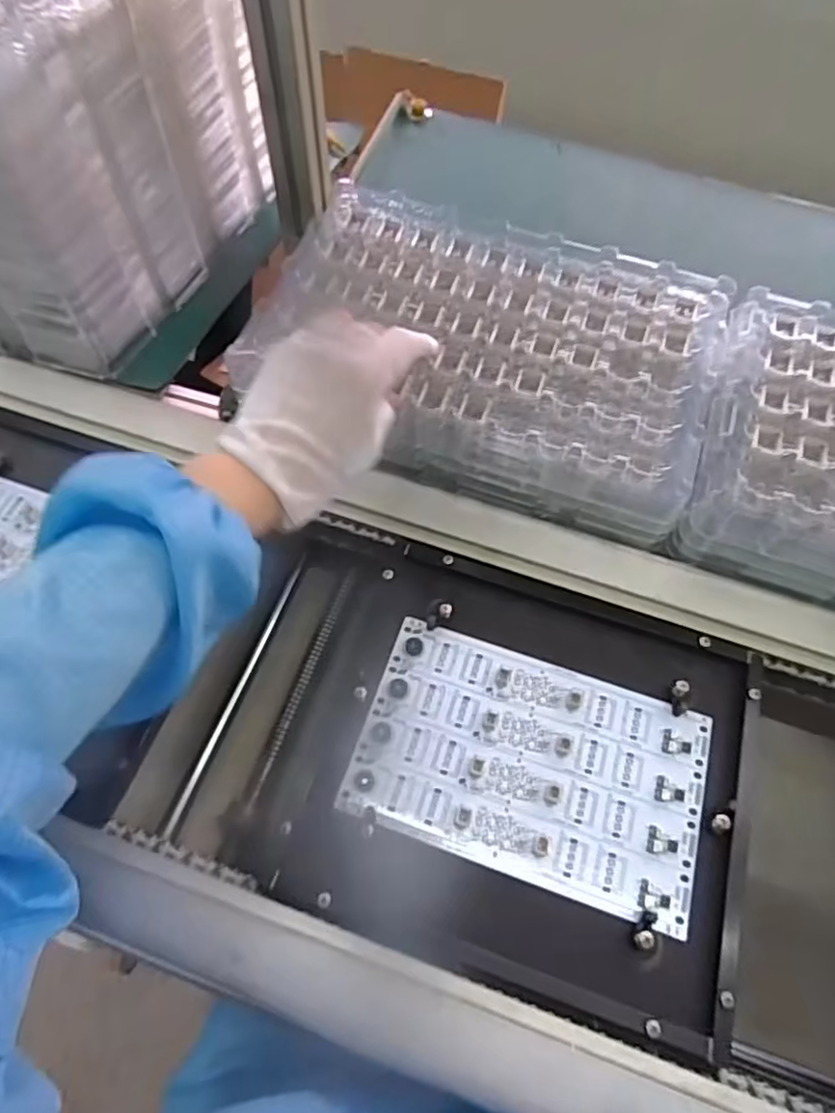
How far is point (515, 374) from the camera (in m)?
0.458
